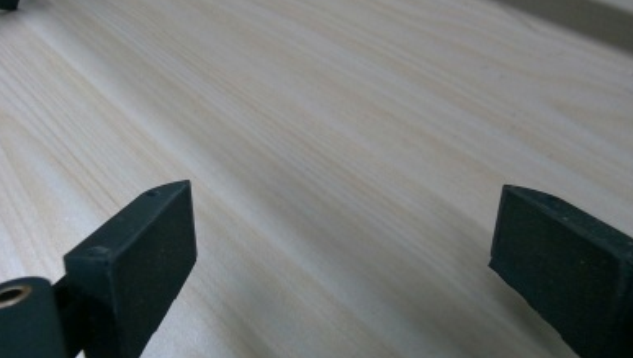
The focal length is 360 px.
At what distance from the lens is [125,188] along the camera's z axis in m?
0.137

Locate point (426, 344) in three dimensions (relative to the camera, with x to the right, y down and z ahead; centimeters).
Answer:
(3.3, 5.0, 10.9)

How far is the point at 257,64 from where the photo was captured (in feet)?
0.582

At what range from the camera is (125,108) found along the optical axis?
161 millimetres

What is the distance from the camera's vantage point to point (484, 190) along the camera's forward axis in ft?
0.456

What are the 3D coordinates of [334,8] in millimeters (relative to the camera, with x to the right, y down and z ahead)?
(10, -99, 204)

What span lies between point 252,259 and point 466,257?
0.074m

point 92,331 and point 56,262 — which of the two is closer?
point 92,331

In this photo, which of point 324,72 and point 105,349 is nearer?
point 105,349

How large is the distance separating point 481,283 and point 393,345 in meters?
0.037

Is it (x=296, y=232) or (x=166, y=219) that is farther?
(x=296, y=232)

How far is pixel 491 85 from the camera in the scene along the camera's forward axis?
0.559 feet

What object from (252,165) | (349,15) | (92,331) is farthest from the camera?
(349,15)

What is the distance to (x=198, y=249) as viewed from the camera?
12.3cm

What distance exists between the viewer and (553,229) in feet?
0.246

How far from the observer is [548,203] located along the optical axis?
0.265 feet

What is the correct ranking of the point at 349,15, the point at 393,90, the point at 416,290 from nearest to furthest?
1. the point at 416,290
2. the point at 393,90
3. the point at 349,15

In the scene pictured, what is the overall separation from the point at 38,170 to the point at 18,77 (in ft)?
0.216

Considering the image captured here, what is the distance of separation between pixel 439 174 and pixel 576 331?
0.079 m

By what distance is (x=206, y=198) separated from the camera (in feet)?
0.444

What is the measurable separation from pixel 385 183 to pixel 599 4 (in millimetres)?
189

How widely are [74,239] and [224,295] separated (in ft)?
0.197

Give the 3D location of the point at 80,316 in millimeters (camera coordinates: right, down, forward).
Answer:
(-40, 24, 60)
